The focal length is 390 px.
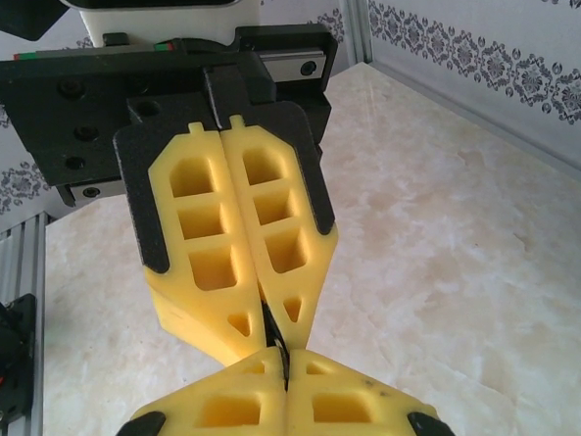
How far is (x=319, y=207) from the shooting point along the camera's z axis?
104 mm

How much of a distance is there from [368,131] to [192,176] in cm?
58.2

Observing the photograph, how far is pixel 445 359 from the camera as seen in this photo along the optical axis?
37.7cm

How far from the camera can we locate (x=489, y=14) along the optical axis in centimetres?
51.9

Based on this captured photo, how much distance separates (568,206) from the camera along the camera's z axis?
1.486 feet

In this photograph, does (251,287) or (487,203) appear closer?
(251,287)

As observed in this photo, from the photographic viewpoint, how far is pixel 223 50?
0.408 feet

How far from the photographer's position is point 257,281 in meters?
0.10

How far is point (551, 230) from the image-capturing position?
438mm

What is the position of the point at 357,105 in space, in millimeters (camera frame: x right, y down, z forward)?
(121, -204, 704)

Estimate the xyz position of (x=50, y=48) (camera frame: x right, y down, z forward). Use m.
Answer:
(-0.376, -0.266, 0.598)

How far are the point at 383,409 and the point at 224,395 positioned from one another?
0.03 meters

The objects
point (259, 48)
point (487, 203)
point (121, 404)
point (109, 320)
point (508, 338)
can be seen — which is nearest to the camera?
point (259, 48)

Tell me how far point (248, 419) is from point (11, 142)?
2.498ft

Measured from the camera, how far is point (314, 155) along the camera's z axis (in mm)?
108

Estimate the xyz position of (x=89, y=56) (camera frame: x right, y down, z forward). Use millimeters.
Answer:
(-54, -43, 102)

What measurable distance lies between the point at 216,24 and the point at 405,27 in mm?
673

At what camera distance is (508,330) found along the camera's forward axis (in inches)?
14.92

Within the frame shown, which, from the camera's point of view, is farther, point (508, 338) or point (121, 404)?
point (121, 404)

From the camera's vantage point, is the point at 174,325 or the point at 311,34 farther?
the point at 311,34

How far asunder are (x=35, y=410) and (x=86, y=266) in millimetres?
218

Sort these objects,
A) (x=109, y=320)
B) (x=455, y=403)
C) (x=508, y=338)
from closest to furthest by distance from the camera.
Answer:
1. (x=455, y=403)
2. (x=508, y=338)
3. (x=109, y=320)

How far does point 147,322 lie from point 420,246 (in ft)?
1.19
